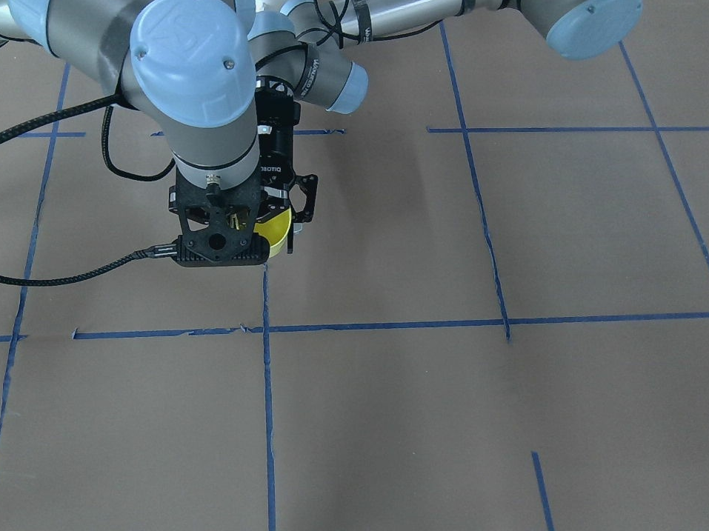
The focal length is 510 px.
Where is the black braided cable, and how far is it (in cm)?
(159, 250), 44.6 cm
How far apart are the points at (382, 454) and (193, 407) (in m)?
0.293
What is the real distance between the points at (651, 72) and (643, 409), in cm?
75.2
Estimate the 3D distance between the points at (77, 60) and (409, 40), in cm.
92.2
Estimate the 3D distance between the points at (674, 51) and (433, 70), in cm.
55.5
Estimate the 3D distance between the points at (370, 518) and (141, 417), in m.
0.366
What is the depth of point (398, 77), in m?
1.070
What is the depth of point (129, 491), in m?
0.729
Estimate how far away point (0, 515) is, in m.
0.710
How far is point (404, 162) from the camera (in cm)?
97.8
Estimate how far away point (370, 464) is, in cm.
75.6
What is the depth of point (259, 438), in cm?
76.5
